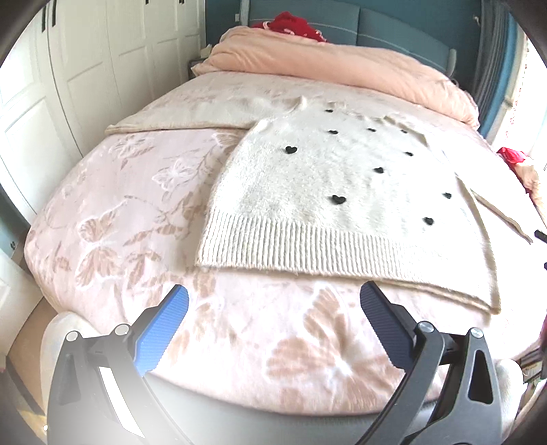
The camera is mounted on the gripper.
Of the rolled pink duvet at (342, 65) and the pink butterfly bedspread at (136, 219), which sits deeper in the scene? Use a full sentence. In terms of distance to the camera, between the rolled pink duvet at (342, 65) and the pink butterfly bedspread at (136, 219) the larger belongs to the rolled pink duvet.
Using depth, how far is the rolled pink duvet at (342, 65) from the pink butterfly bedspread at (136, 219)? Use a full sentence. As the crow flies, the rolled pink duvet at (342, 65) to the pink butterfly bedspread at (136, 219) is 96.9 centimeters.
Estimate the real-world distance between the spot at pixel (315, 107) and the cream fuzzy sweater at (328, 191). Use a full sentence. The spot at pixel (315, 107) and the cream fuzzy sweater at (328, 191) sit about 34.7 centimeters from each other.
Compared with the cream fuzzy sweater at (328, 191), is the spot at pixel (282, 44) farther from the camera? Yes
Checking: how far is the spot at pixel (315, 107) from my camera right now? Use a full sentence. In this image, the depth of the spot at pixel (315, 107) is roughly 49.6 centimeters.
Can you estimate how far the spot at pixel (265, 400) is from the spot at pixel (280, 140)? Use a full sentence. The straight-line distance between the spot at pixel (280, 140) and the spot at pixel (265, 400) is 36.9 centimeters.
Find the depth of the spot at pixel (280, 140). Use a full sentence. The spot at pixel (280, 140) lies at roughly 35.0 centimeters from the camera.
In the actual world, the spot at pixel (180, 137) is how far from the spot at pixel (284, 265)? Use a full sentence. A straight line from the spot at pixel (180, 137) to the spot at pixel (284, 265) would be 32.9 centimeters long.
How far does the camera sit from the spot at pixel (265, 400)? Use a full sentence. From where the picture was taken, the spot at pixel (265, 400) is about 13.8 centimeters away.
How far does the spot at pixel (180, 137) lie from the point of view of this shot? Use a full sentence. From the viewpoint of this photo, the spot at pixel (180, 137) is 36.5 centimeters away.
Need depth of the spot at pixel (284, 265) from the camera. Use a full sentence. The camera is separated from the spot at pixel (284, 265) by 20.2 centimeters.
